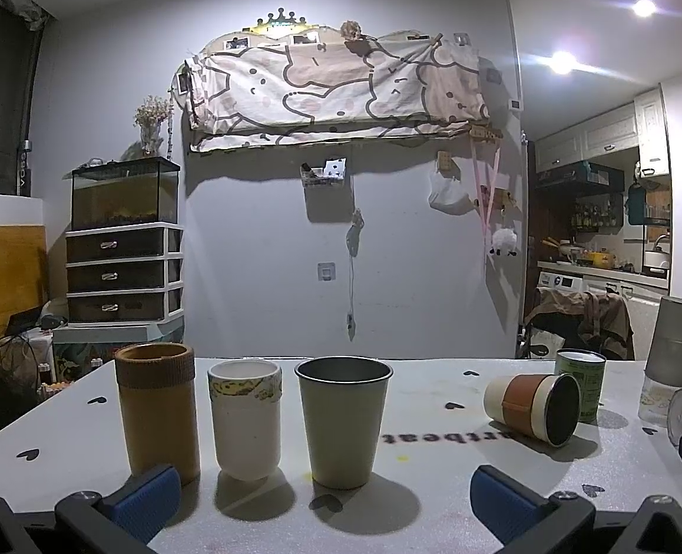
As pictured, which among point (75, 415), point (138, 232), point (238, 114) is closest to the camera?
point (75, 415)

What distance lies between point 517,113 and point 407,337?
866 millimetres

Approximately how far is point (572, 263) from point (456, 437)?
2902 mm

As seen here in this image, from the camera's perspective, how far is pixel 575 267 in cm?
277.1

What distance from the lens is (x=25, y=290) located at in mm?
1201

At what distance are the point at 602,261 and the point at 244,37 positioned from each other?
2611 millimetres

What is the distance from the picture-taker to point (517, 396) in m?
0.450

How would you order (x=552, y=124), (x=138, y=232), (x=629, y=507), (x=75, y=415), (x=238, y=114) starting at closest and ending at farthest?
(x=629, y=507), (x=75, y=415), (x=138, y=232), (x=238, y=114), (x=552, y=124)

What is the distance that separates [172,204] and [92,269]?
313 millimetres

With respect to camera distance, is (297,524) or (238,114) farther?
(238,114)

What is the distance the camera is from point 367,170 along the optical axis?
1365 millimetres

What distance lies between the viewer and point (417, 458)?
1.338ft

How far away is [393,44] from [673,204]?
1.564 meters

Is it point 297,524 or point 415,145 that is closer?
point 297,524

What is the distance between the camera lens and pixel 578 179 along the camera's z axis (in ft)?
9.184

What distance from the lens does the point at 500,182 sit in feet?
4.492

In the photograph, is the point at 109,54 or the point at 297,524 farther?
the point at 109,54

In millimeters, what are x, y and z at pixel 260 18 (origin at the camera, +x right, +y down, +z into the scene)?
(-261, -912, 1321)

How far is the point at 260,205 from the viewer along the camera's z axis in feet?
4.480

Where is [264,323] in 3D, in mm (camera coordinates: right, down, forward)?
(-245, 145, 1389)

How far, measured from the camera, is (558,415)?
428 millimetres

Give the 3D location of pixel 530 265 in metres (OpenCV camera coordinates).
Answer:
(1.533, -0.144, 3.369)

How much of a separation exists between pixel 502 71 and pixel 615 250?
213.6 cm
